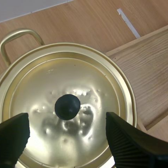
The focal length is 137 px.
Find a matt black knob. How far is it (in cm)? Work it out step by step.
Location: (67, 106)
Endpoints: (54, 107), (80, 107)
Span in pixels = 80 − 54 = 26 px
Physical span ≈ 2.7 cm
Distance = focal length × physical span ÷ span in pixels = 137 × 2.7 ÷ 26 = 14.2 cm
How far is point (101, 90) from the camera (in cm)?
17.5
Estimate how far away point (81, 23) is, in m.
0.290
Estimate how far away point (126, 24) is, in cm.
31.2
